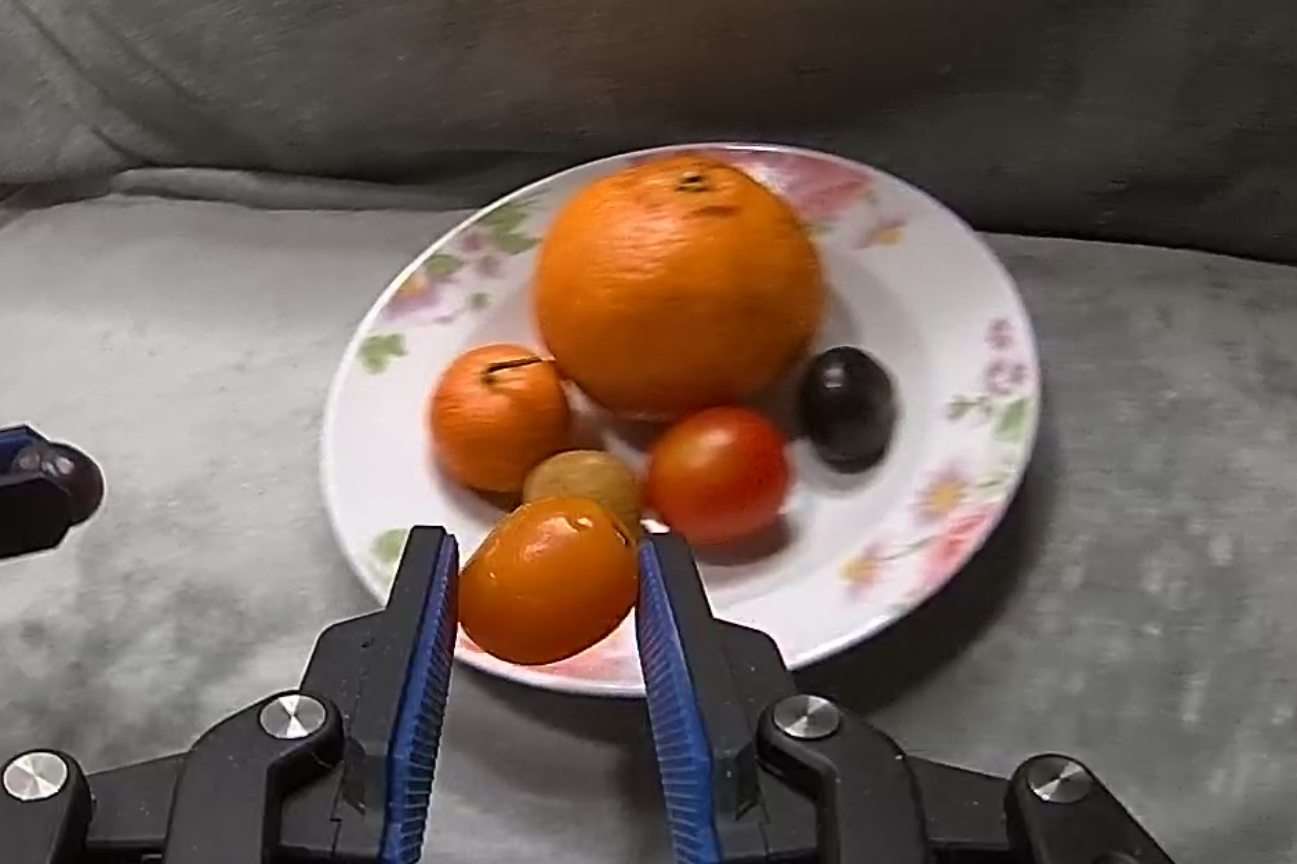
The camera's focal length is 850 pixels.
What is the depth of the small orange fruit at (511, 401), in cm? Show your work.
Actual span ≈ 3.7 cm
Edge pixels: (442, 466), (552, 364)
Span in the image = √((552 − 442)² + (466 − 364)²) = 150 px
Distance = focal length × actual span ÷ span in the image = 850 × 3.7 ÷ 150 = 21.0 cm
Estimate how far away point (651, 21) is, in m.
0.24
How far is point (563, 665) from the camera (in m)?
0.16
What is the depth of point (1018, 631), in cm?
15.8
